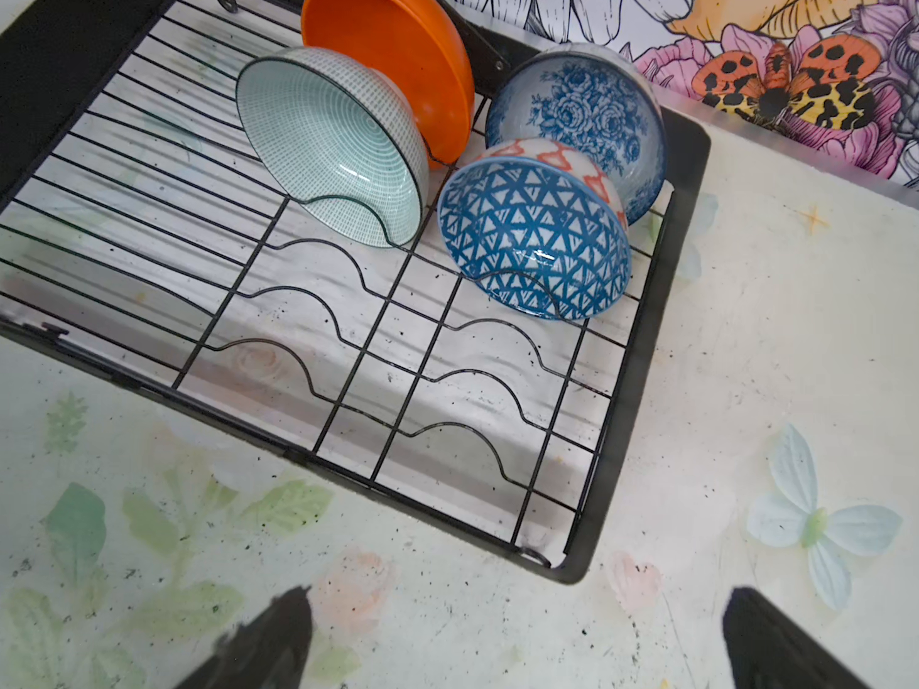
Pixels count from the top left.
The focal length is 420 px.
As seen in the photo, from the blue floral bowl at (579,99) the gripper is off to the left.
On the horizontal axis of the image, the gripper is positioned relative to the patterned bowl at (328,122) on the right.
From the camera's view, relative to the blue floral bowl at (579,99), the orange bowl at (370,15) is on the left.
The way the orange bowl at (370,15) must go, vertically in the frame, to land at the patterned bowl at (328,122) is down.
